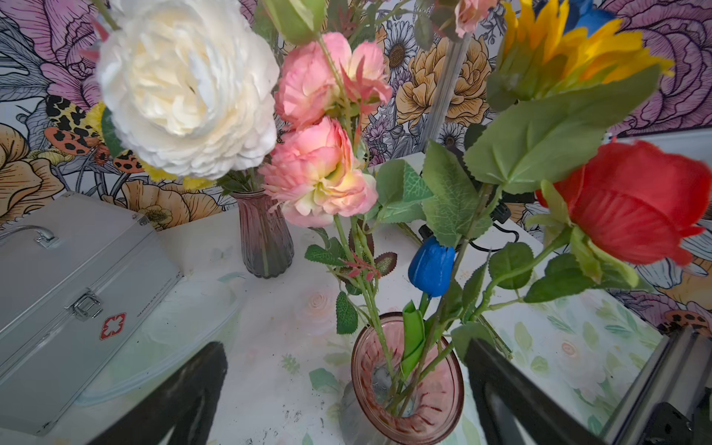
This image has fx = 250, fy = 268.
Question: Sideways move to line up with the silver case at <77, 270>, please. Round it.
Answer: Left: 14 inches.

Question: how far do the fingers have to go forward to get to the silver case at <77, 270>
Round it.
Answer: ~8 inches.

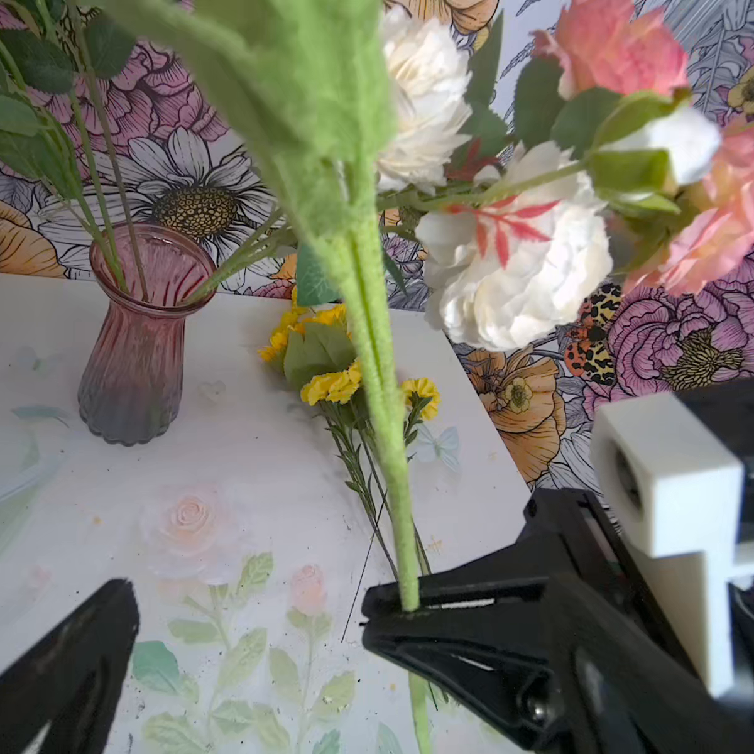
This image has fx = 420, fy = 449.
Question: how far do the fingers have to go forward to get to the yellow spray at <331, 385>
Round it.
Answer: ~16 inches.

